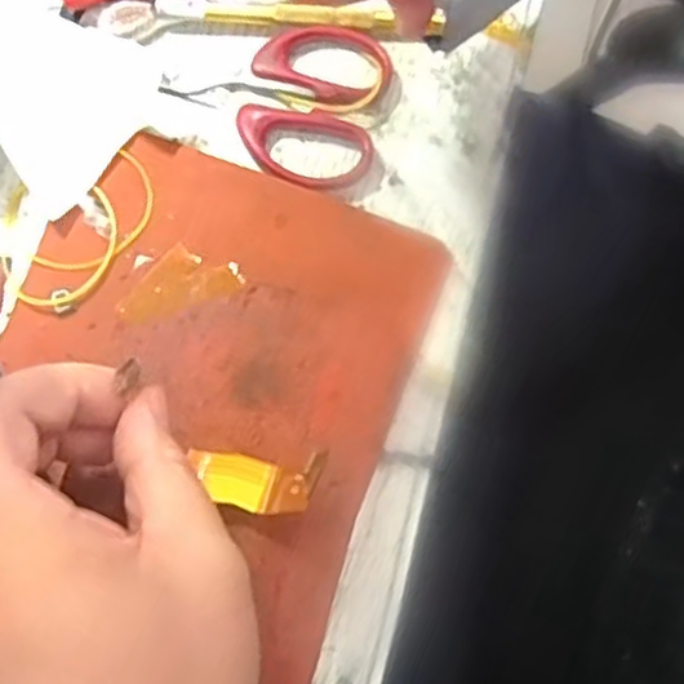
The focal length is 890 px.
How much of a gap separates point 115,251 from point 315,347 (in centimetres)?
8.9

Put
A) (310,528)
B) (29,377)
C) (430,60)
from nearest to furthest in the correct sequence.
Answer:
1. (29,377)
2. (310,528)
3. (430,60)

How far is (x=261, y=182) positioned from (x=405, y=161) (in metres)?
0.059

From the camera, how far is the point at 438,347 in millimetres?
340

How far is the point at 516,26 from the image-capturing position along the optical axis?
1.205 feet

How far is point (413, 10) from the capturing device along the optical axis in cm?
27.3

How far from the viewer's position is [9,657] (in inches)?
7.25

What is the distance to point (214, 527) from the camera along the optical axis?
0.235 metres

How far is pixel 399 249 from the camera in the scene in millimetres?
334

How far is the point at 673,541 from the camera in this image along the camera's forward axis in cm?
32.8

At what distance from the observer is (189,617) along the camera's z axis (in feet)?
0.690

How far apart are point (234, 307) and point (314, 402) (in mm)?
42

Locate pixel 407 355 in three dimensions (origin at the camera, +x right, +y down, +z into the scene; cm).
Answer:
(2.2, 0.5, 31.3)

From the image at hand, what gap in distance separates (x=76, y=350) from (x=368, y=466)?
0.118 metres

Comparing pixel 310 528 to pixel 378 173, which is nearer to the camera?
pixel 310 528

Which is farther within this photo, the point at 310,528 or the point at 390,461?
the point at 390,461

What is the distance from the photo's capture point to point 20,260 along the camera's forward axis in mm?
333

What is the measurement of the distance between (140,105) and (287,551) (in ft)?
0.604

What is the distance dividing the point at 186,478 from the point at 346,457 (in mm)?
70

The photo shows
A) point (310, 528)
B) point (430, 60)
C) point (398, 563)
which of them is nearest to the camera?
point (310, 528)

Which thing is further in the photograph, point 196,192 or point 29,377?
point 196,192

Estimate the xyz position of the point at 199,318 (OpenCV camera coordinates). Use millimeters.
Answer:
(-49, -8, 302)

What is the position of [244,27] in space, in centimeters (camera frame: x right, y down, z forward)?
(-4.0, -12.6, 35.5)
